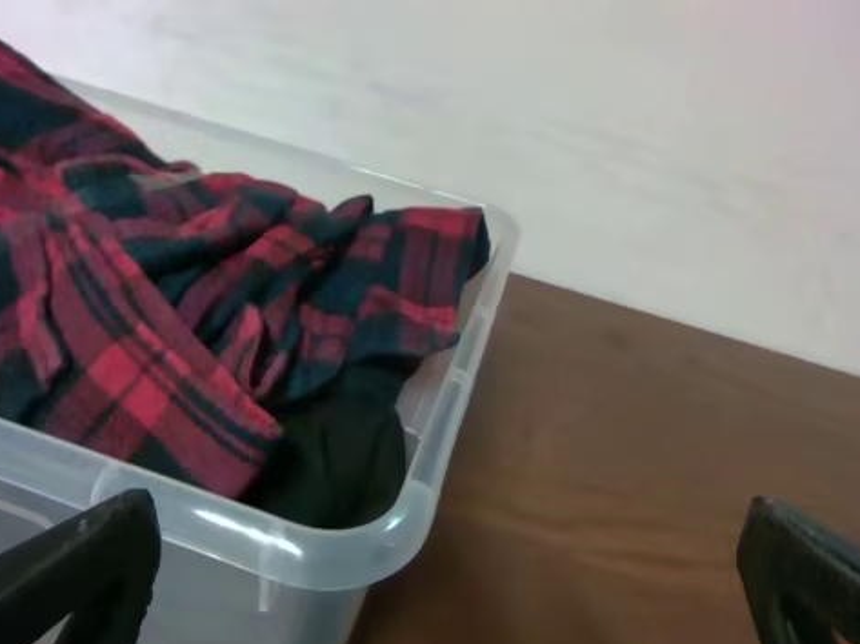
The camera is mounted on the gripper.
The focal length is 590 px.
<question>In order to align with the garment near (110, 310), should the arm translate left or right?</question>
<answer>The answer is left.</answer>
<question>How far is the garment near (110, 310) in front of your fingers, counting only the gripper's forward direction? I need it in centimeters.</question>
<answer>The garment near (110, 310): 11.3 cm.</answer>
